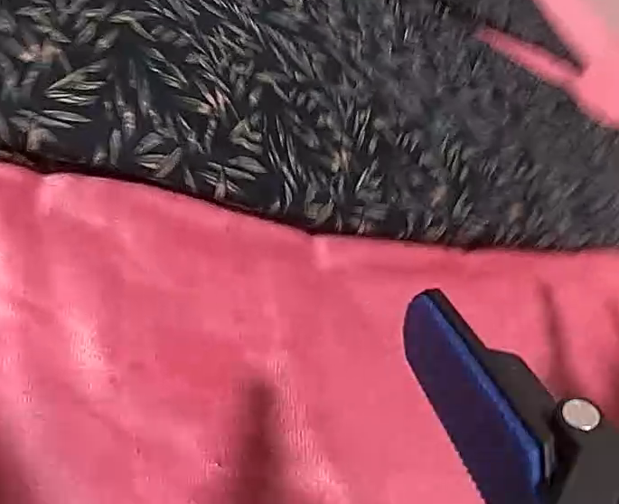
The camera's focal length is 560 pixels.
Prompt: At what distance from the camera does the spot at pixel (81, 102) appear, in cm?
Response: 17.6

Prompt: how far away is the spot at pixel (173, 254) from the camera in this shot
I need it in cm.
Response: 18.5

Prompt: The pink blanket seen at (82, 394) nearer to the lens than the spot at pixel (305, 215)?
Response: yes

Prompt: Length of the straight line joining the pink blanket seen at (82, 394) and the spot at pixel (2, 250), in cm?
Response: 5.0

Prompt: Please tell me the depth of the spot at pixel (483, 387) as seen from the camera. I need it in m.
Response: 0.095

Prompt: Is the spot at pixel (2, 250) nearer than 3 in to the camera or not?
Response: no

